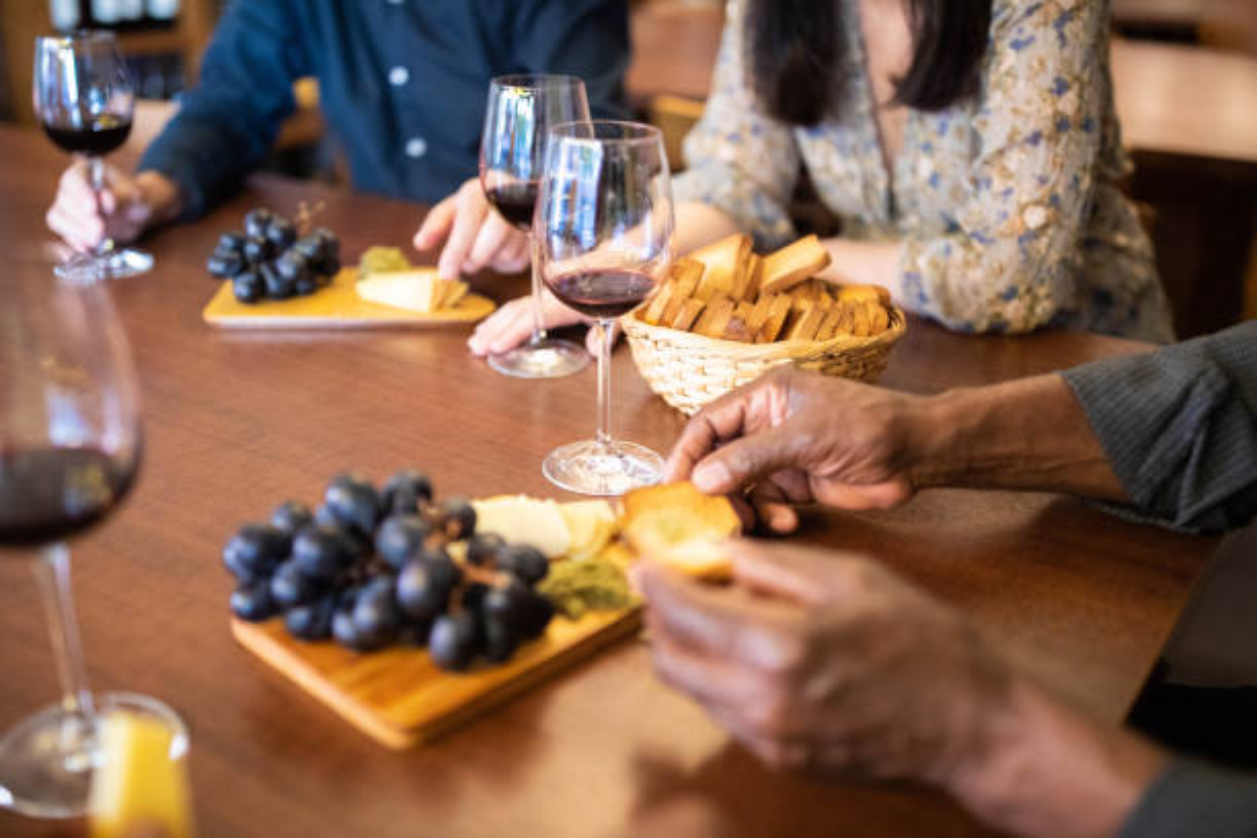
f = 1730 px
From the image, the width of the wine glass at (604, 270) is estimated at 7.3 cm.
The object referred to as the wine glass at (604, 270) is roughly 22.0 cm long.
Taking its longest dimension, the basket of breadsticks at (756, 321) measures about 18.2 cm.
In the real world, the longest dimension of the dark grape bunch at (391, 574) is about 16.6 cm.
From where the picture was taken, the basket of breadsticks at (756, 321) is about 114.0 cm away.
